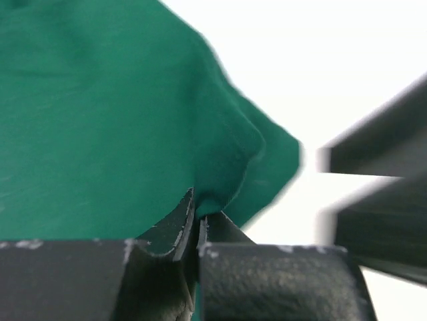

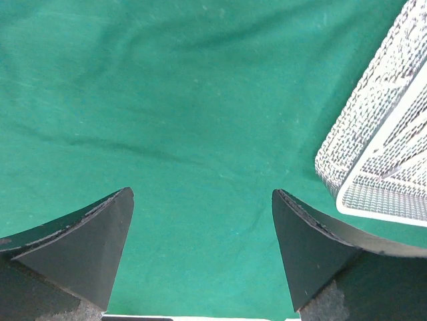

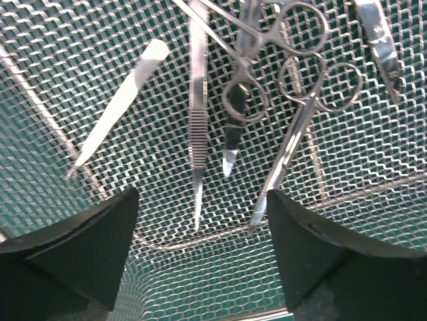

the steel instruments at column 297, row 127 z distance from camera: 0.17 m
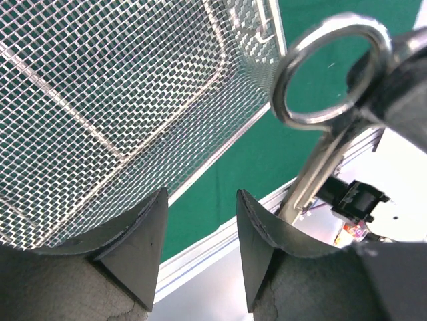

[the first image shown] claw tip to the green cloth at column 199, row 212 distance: 0.05 m
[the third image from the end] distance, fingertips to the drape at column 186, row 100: 0.13 m
